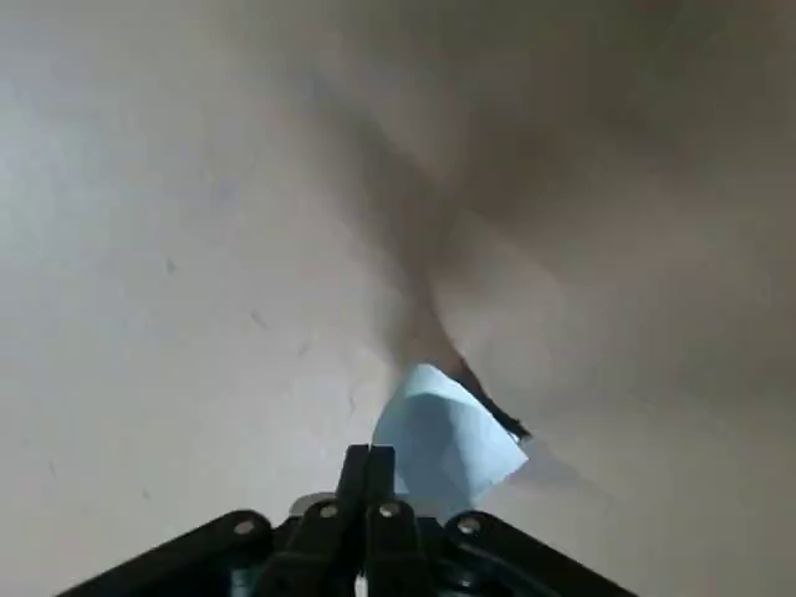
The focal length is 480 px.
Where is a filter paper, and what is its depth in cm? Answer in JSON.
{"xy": [443, 444], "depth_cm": 17.5}
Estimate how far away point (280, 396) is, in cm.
18.9
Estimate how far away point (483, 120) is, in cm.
13.7
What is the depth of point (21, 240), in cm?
17.3
